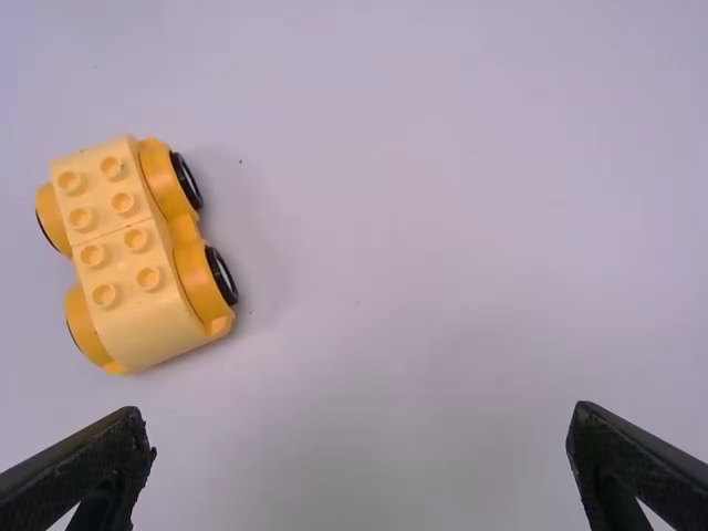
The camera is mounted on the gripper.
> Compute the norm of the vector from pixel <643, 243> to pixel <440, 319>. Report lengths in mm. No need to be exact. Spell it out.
One hundred nine millimetres
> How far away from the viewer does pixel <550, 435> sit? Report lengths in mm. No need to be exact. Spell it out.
One hundred eighty-four millimetres
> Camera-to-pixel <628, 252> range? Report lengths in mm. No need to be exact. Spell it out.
Two hundred eight millimetres
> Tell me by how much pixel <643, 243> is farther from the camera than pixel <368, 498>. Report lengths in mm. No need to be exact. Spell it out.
Thirty-five millimetres
